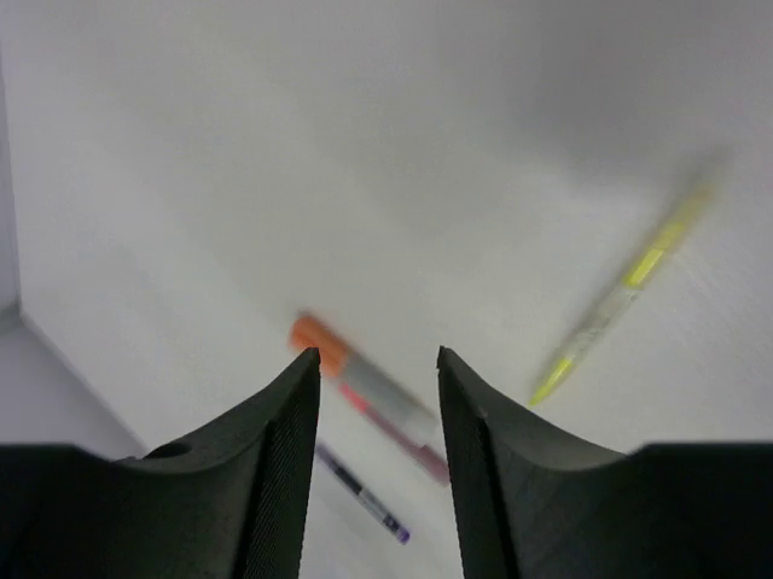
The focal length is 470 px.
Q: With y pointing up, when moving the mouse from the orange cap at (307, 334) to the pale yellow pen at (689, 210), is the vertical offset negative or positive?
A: Positive.
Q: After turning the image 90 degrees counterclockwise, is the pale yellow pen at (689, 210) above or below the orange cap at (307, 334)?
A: Above.
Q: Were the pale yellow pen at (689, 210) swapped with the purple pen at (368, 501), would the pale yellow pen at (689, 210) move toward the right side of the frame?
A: No.
